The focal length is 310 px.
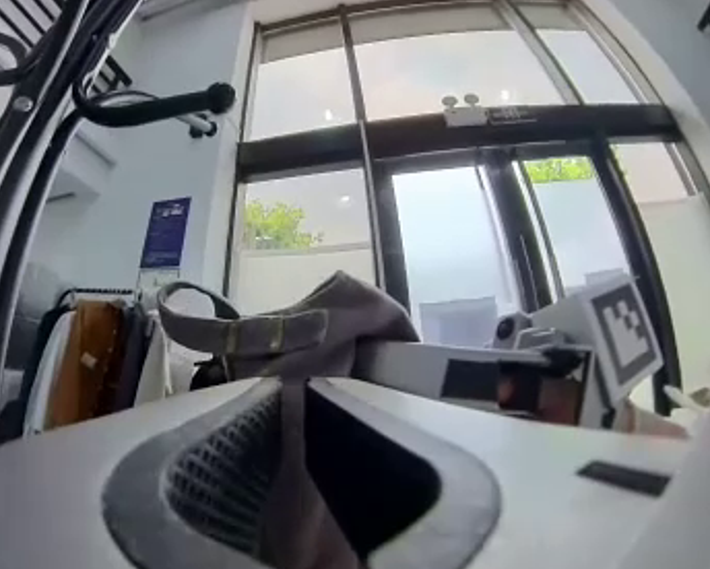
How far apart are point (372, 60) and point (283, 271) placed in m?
1.96

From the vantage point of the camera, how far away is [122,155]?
1.77m

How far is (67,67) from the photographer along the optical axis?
0.378 feet

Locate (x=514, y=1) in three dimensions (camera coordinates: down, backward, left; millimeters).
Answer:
(-2781, -2327, -1835)

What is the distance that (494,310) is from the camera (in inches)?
65.78

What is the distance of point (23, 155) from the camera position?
0.10 metres

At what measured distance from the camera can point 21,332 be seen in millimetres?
1196

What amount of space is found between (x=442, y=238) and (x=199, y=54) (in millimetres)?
2491

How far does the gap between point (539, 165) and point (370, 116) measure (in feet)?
3.96

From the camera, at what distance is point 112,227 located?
5.278ft

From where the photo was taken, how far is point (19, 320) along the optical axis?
1.19m

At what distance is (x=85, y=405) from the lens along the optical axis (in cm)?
98.3

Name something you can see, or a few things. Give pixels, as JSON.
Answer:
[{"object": "cap", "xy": [339, 322]}]

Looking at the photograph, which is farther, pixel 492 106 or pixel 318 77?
pixel 318 77

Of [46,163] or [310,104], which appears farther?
[310,104]

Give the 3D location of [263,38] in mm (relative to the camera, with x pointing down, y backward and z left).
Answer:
(-2515, -2460, 860)

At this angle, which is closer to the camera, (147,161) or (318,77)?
(147,161)

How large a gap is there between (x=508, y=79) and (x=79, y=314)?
10.515 feet
